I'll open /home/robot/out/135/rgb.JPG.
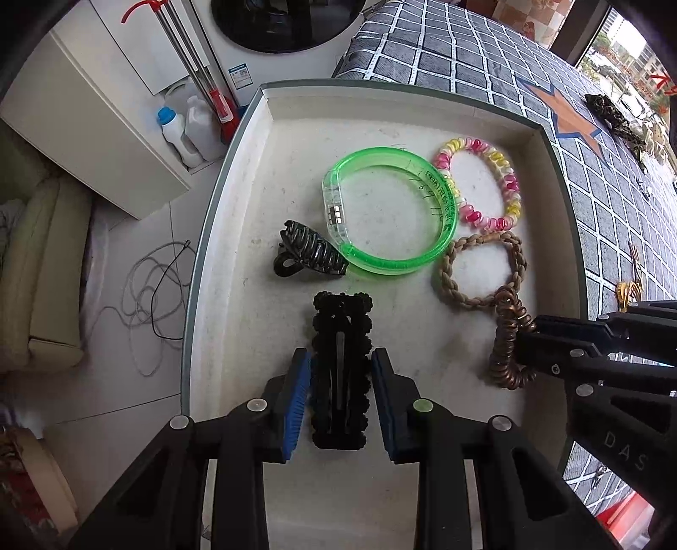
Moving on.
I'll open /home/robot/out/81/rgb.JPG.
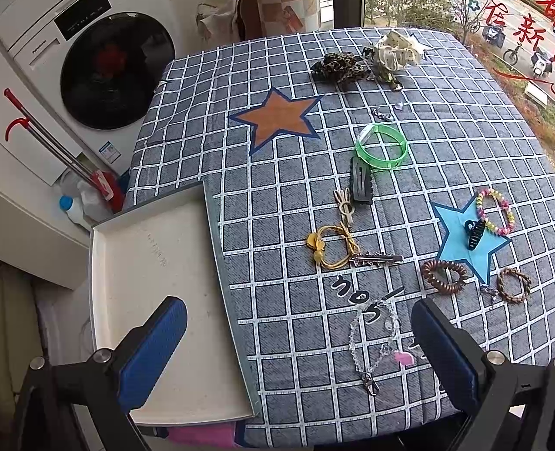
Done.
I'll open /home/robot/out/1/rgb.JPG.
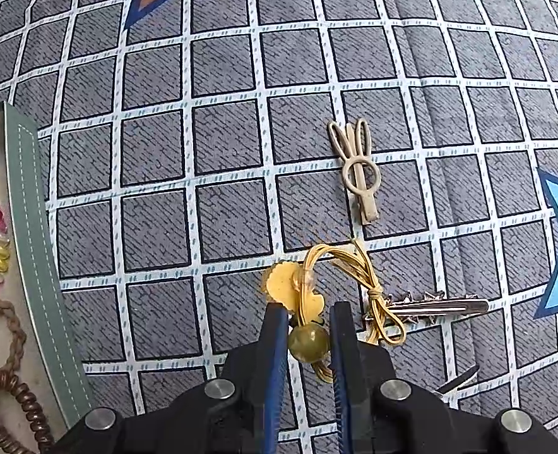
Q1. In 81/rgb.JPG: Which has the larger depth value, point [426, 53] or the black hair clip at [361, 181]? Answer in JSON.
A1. {"value": "point [426, 53]"}

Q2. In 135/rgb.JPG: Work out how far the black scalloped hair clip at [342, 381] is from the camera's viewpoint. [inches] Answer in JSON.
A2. {"value_in": 4.8}

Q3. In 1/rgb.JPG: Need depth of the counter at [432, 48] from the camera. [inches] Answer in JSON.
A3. {"value_in": 8.1}

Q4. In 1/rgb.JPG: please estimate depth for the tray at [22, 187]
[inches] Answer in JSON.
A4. {"value_in": 6.4}

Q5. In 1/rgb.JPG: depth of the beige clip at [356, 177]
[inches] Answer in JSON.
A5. {"value_in": 7.5}

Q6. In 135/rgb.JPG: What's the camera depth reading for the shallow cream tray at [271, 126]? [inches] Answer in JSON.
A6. {"value_in": 6.5}

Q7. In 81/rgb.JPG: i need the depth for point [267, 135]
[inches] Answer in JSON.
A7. {"value_in": 16.0}

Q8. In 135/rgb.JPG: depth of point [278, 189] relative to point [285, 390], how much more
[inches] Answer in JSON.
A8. {"value_in": 2.6}

